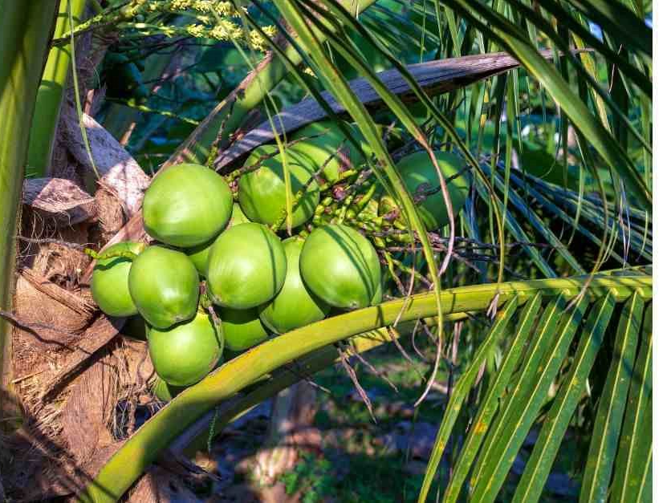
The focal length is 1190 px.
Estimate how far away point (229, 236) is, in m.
2.20
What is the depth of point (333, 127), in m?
2.33
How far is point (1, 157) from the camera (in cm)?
208.0
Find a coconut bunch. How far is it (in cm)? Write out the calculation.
Position in the image: (258, 252)
Edge pixels: (106, 312), (461, 162)
Apparent size = √((461 - 106)² + (312 - 162)²) = 385 px
Actual size ≈ 72.8 cm
Depth = focal length · actual size / apparent size = 1190 · 72.8 / 385 = 225.0 cm
